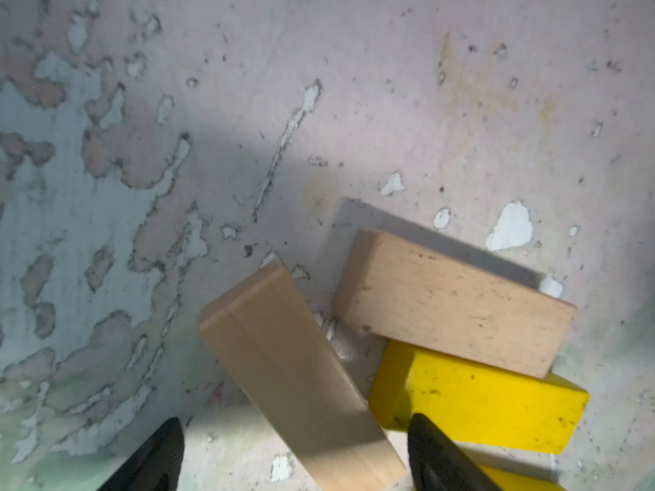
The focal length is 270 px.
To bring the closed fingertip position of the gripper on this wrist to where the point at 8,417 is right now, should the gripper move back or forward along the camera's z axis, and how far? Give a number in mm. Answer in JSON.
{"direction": "back", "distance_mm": 23}

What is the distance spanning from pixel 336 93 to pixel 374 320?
0.217 ft

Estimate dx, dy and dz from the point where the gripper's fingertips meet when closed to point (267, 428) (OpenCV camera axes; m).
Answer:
(-0.011, 0.006, 0.004)

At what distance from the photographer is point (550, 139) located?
0.113m

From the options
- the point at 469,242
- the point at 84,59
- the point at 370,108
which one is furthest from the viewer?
the point at 469,242

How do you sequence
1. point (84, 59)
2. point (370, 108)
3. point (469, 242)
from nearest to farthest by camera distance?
point (84, 59)
point (370, 108)
point (469, 242)

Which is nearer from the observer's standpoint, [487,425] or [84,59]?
[84,59]

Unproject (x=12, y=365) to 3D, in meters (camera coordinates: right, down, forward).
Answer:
(-0.091, 0.032, 0.067)

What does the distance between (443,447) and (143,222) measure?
102 millimetres

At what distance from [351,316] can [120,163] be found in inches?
3.08

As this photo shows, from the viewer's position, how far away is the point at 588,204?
12.4 cm

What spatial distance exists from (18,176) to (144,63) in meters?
0.042

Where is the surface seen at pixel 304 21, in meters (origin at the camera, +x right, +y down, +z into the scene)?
(-0.007, -0.058, 0.080)

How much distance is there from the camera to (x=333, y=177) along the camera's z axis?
8.9 cm

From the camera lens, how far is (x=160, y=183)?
7.4 cm

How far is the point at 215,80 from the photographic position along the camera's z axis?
0.075 meters

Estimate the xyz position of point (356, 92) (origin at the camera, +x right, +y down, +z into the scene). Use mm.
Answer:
(8, -43, 87)

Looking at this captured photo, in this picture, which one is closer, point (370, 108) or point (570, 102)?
point (370, 108)

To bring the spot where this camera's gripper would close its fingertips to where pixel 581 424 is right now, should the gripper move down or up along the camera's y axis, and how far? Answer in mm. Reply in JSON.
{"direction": "down", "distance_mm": 30}

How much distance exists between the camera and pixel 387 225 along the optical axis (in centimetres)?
9.8

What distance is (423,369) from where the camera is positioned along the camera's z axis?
0.097m

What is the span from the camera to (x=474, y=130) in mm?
102

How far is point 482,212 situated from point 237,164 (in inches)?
3.47

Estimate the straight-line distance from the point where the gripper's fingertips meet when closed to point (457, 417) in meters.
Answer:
0.060

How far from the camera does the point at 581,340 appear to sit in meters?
0.139

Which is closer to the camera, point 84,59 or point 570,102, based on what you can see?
point 84,59

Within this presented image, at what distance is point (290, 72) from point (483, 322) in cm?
9.9
